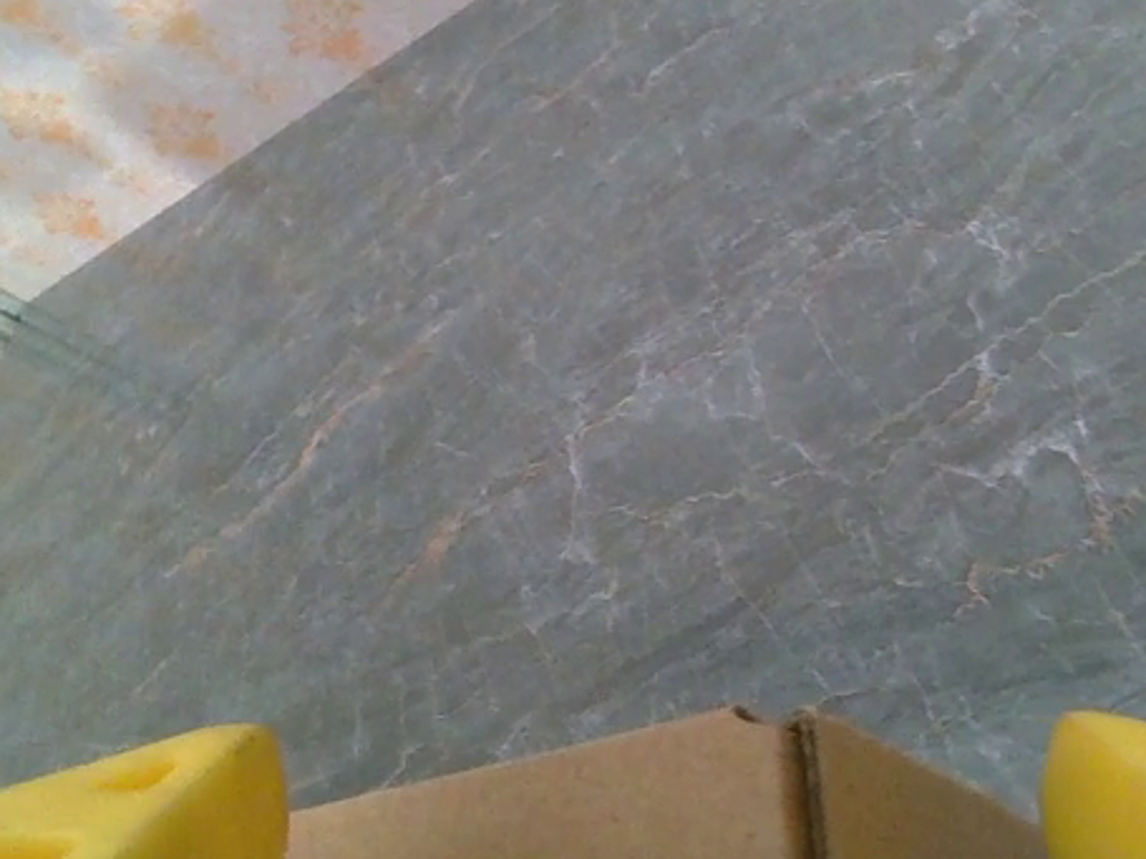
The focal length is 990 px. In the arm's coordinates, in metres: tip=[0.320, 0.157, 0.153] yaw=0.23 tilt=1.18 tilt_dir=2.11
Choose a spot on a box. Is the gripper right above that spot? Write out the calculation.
Box: at (726, 855)
Going straight down, the gripper lands at: (683, 772)
Gap right in the picture ~ 0.004 m
Gap up in the picture ~ -0.008 m
Picture right, in the arm's axes = (cos(yaw), sin(yaw)) = (cos(0.23), sin(0.23)) = (0.974, 0.228)
Picture up, in the arm's axes = (-sin(yaw), cos(yaw)) = (-0.228, 0.974)
Move = gap right * picture right + gap up * picture up = 0.004 * (0.974, 0.228) + (-0.008) * (-0.228, 0.974) = (0.006, -0.007) m
Target = tip + move = (0.320, 0.157) + (0.006, -0.007) = (0.326, 0.150) m
Distance to move = sqrt(0.006**2 + (-0.007)**2) = 0.009 m
Lined up (within 0.02 m)? 0.009 < 0.02, so yes
